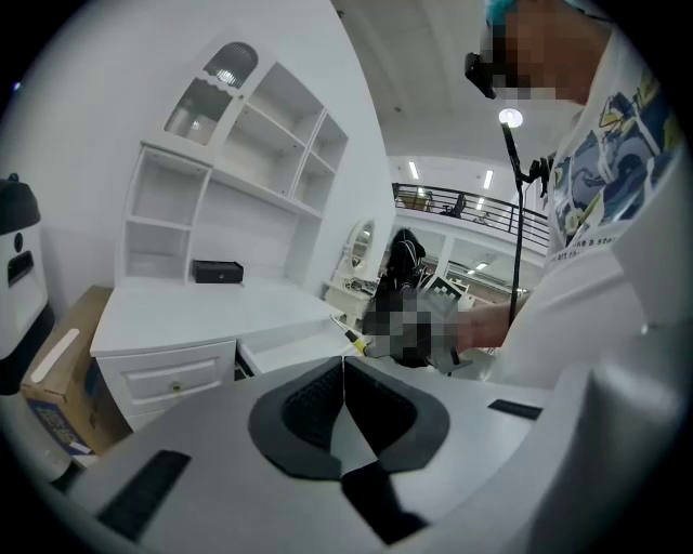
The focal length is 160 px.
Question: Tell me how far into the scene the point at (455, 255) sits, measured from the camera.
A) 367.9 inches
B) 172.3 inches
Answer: B

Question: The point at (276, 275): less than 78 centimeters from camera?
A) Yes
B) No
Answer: B

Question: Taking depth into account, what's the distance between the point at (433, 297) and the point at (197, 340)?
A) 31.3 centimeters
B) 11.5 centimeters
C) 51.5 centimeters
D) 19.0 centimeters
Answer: C

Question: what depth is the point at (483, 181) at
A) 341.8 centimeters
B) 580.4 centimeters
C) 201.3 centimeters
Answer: A

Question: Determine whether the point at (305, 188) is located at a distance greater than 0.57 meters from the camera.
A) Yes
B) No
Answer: A

